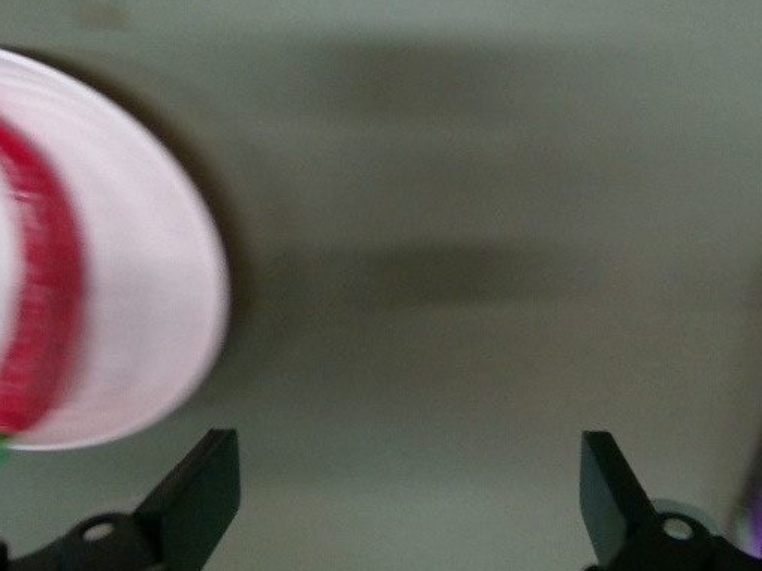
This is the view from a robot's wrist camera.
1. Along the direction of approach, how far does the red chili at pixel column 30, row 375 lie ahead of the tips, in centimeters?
10.4
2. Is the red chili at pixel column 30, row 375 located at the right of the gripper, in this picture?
No
